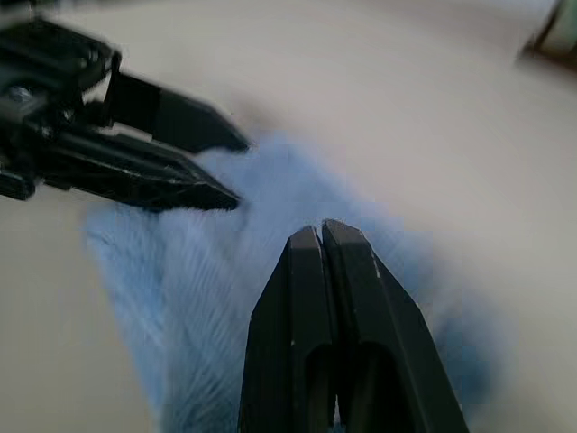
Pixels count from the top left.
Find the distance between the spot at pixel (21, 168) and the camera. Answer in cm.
Measured from the camera, the spot at pixel (21, 168) is 13.0 centimetres away.
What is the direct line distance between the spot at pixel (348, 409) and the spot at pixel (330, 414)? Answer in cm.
The estimated distance from the spot at pixel (330, 414) to the spot at pixel (348, 409) is 0.3 centimetres.
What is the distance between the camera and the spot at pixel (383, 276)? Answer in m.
The spot at pixel (383, 276) has a depth from the camera of 0.071 metres.
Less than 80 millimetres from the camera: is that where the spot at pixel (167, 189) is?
no
